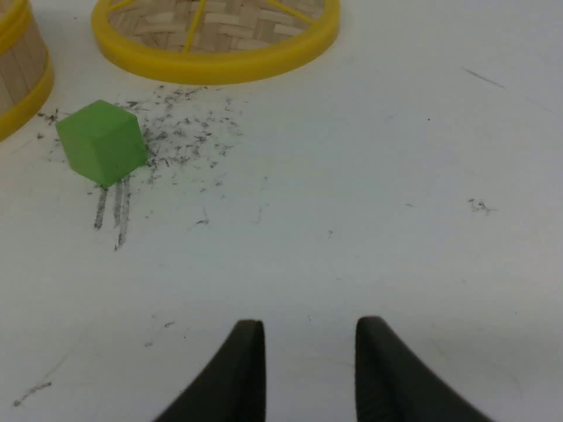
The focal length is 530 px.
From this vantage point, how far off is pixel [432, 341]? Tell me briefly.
Around 22.0 cm.

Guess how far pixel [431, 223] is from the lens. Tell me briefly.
Its depth is about 27.0 cm.

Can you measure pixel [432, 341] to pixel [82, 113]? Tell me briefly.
Roughly 21.2 cm.

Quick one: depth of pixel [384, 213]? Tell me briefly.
Estimated at 27.6 cm.

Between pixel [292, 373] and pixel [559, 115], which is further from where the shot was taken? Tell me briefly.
It's pixel [559, 115].

